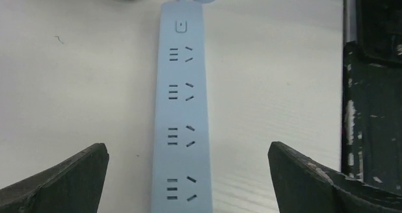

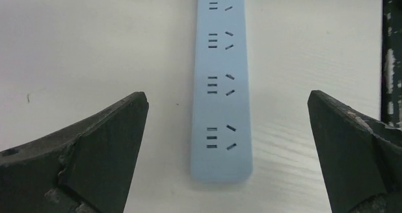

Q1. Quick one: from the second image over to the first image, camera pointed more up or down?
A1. Up

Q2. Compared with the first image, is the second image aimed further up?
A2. No

